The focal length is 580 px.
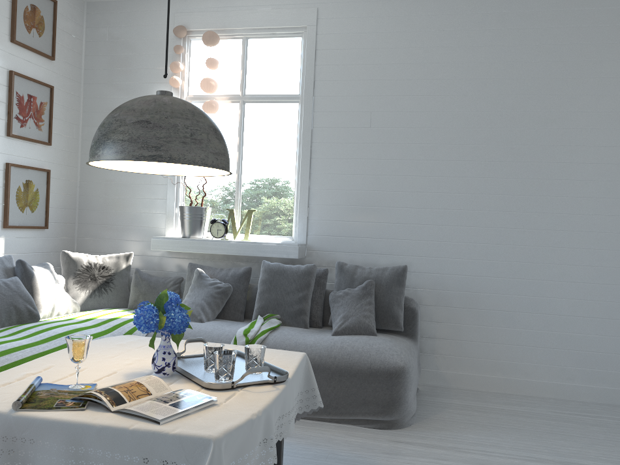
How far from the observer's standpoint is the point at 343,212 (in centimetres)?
550

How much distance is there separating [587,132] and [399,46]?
5.99 feet

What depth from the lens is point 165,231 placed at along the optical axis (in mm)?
5901

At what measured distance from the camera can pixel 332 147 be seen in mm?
5522

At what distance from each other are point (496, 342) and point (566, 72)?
96.5 inches

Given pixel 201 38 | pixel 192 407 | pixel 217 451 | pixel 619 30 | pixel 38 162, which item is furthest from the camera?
pixel 201 38

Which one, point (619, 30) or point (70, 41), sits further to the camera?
point (70, 41)

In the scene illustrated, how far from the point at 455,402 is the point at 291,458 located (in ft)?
6.06

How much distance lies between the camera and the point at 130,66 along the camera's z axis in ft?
19.7

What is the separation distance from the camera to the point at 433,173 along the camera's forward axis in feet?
17.4

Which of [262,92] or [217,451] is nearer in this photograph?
[217,451]

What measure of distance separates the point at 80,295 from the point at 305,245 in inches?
83.0

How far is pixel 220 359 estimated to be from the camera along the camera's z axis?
234 cm

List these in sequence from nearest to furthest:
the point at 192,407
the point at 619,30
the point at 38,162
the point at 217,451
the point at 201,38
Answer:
the point at 217,451
the point at 192,407
the point at 619,30
the point at 38,162
the point at 201,38

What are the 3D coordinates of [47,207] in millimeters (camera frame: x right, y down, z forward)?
(-2552, -241, 5649)

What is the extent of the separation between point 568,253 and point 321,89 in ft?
8.86

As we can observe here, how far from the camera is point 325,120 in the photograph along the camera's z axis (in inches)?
218

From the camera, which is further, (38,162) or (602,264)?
(38,162)

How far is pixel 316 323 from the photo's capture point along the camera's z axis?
4.98m

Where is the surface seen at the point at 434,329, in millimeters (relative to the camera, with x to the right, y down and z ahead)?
(1147, 886, 5293)

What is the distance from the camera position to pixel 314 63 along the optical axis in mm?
5559

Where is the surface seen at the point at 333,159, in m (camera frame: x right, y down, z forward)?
(0.22, -0.70, 5.52)

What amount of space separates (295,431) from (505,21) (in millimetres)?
3924
